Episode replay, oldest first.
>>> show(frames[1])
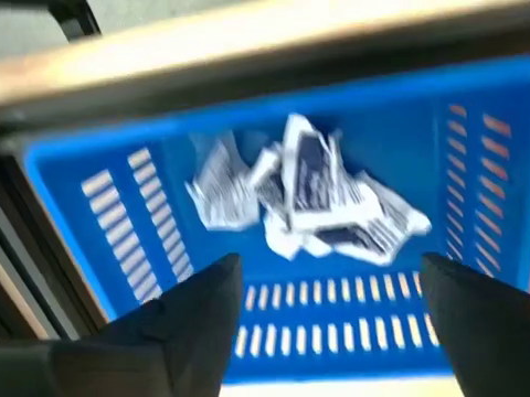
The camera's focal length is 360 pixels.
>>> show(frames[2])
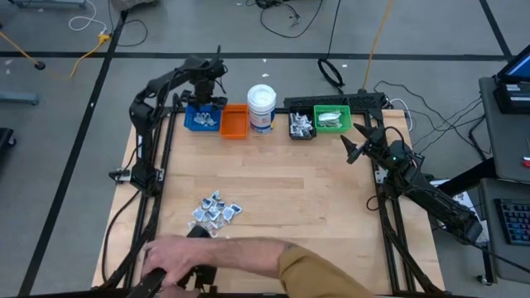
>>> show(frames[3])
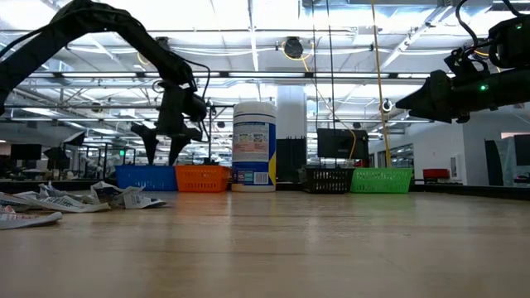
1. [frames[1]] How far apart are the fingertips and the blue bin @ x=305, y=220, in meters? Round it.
0.05 m.
